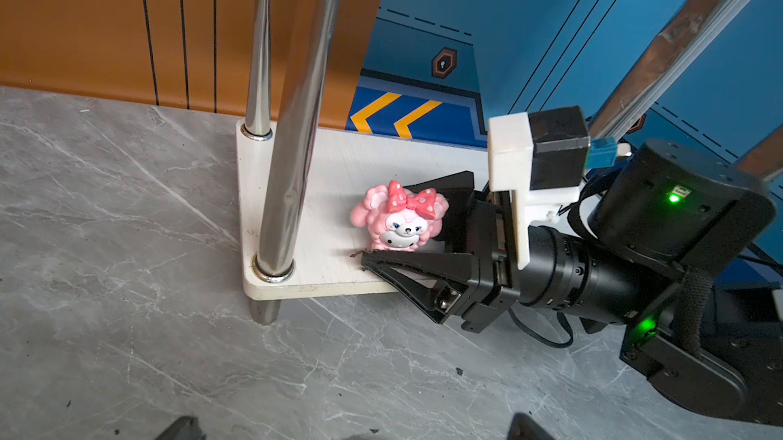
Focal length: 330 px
Report the longest visible dimension of the pink toy at (402, 217). -> 7 centimetres
Let me know the depth of the pink toy at (402, 217). -> 23 centimetres
The pink toy at (402, 217) less wide than 7 centimetres? -> yes
